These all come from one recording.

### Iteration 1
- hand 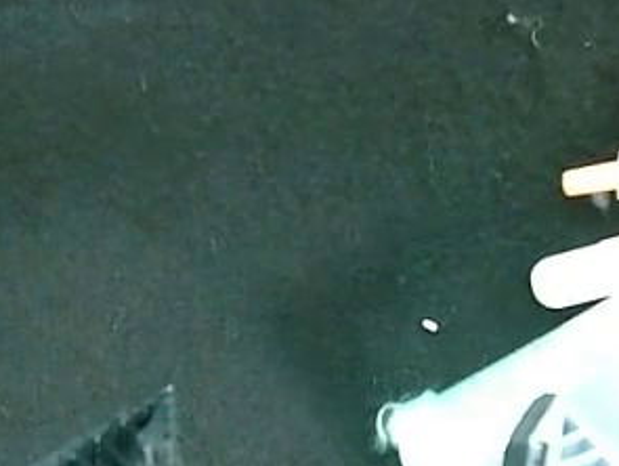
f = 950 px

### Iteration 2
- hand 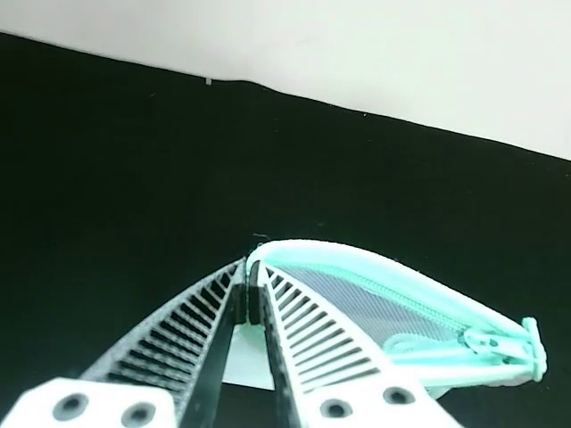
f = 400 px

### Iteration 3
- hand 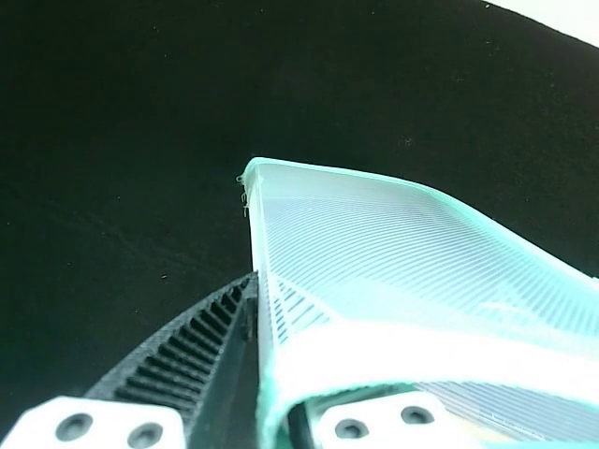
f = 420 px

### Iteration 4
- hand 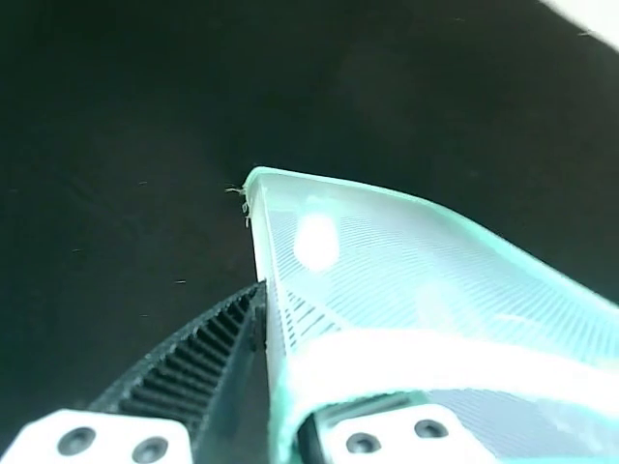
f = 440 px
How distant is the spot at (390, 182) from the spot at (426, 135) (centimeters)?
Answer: Approx. 4.4 centimetres
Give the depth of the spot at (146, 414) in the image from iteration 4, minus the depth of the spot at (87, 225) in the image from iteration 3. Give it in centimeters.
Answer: -21.4 centimetres
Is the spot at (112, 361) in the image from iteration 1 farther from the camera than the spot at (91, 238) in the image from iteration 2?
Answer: No
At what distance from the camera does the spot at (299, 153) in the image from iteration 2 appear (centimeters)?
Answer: Approx. 38.6 centimetres
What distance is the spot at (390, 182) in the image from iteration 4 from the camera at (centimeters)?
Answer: Approx. 29.8 centimetres
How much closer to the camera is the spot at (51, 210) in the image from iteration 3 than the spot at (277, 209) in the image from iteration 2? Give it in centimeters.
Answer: 6.9 centimetres
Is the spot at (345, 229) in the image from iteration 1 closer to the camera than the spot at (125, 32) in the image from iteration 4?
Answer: Yes
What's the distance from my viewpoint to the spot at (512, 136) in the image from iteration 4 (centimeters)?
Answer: Approx. 31.2 centimetres
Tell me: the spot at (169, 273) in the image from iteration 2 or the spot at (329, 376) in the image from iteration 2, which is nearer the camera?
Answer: The spot at (329, 376) in the image from iteration 2
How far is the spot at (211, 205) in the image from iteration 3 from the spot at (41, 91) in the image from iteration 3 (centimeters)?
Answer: Approx. 15.0 centimetres
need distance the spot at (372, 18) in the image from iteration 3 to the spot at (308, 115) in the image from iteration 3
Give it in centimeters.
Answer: Approx. 10.3 centimetres
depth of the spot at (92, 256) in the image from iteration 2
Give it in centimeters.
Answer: Approx. 33.3 centimetres
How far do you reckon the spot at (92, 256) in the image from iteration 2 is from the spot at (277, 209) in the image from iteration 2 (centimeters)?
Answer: Approx. 16.0 centimetres
